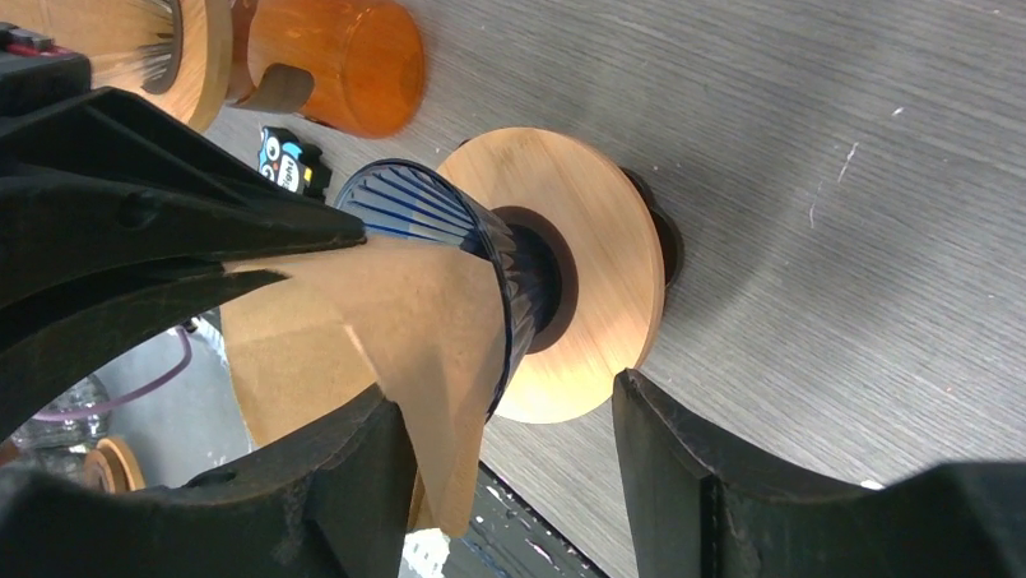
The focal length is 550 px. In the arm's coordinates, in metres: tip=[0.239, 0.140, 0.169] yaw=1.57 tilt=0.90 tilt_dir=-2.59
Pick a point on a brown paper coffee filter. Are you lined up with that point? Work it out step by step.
Brown paper coffee filter: pixel (382, 313)
Where the gripper would land if lowered vertically: (615, 338)
Offset right in the image ≈ -0.014 m
Offset up in the image ≈ 0.021 m
Image right, in the arm's axes = (cos(yaw), sin(yaw)) = (cos(1.57), sin(1.57)) = (0.001, 1.000)
Image up, in the arm's axes = (-sin(yaw), cos(yaw)) = (-1.000, 0.001)
Move = offset right × image right + offset up × image up = -0.014 × (0.001, 1.000) + 0.021 × (-1.000, 0.001) = (-0.021, -0.014) m
New position = tip + move = (0.239, 0.140) + (-0.021, -0.014) = (0.218, 0.126) m
Length of the move = √((-0.021)² + (-0.014)²) = 0.025 m
Lined up (within 0.02 m)? 0.025 ≥ 0.02, so no
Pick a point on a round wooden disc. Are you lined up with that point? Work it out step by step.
Round wooden disc: pixel (525, 169)
Where the gripper would land if lowered vertically: (615, 338)
Offset right in the image ≈ -0.038 m
Offset up in the image ≈ 0.062 m
Image right, in the arm's axes = (cos(yaw), sin(yaw)) = (cos(1.57), sin(1.57)) = (0.001, 1.000)
Image up, in the arm's axes = (-sin(yaw), cos(yaw)) = (-1.000, 0.001)
Move = offset right × image right + offset up × image up = -0.038 × (0.001, 1.000) + 0.062 × (-1.000, 0.001) = (-0.062, -0.038) m
New position = tip + move = (0.239, 0.140) + (-0.062, -0.038) = (0.177, 0.102) m
Length of the move = √((-0.062)² + (-0.038)²) = 0.073 m
Lined up (within 0.02 m)? 0.073 ≥ 0.02, so no
